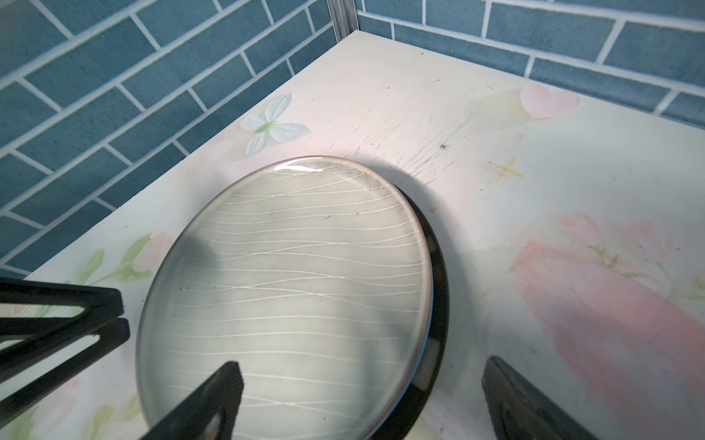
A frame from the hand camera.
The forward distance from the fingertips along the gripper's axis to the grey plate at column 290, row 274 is 10.0 cm.
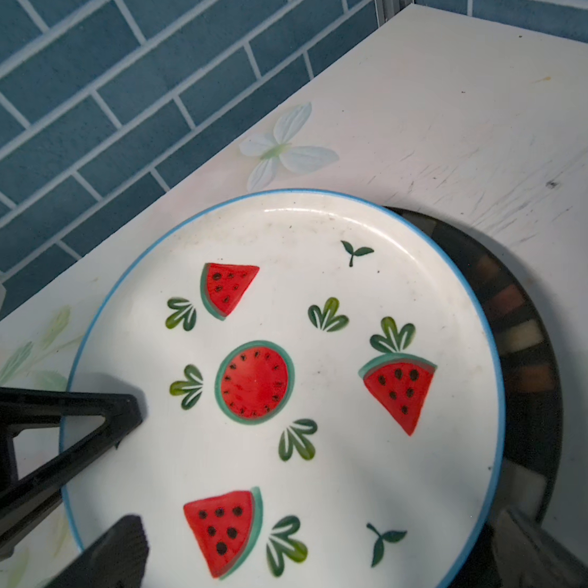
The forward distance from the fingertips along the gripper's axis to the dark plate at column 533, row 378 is 7.0 cm.
